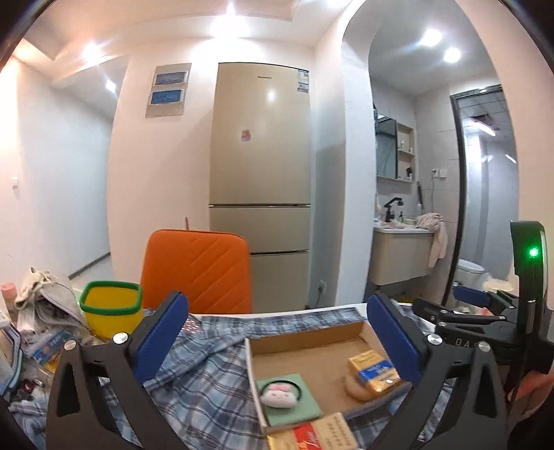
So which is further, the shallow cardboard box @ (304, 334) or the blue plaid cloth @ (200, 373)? the shallow cardboard box
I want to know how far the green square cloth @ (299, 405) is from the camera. approx. 0.217 meters
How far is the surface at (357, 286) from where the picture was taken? approx. 1.353 meters
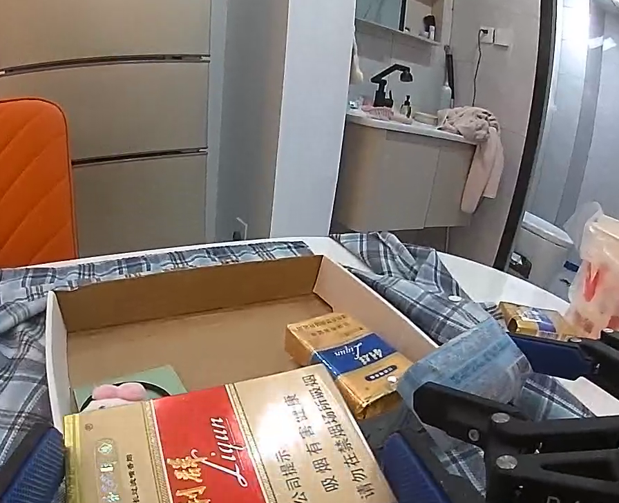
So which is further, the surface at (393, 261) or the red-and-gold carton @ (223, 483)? the surface at (393, 261)
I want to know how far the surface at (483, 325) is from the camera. approx. 0.216 meters
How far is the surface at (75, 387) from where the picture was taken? approx. 0.237 meters
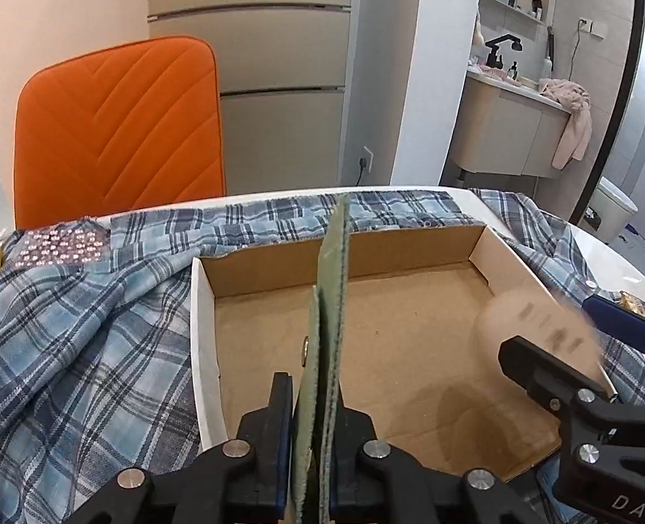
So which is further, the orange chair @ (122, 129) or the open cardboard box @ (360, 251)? the orange chair
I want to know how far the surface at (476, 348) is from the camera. approx. 0.225 meters
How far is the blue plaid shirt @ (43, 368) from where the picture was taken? approx. 0.148 meters
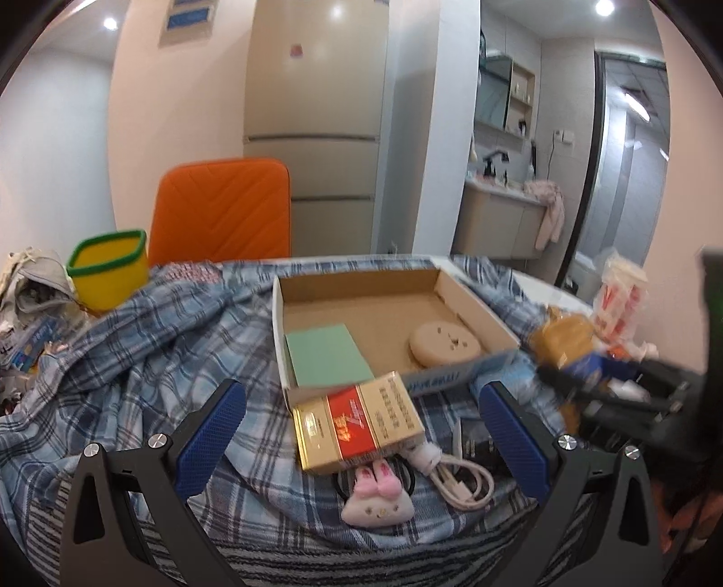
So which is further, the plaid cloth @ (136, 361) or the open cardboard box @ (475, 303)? the open cardboard box
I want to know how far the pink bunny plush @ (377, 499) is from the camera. approx. 0.141 meters
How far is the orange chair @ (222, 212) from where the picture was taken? approx. 0.507 meters
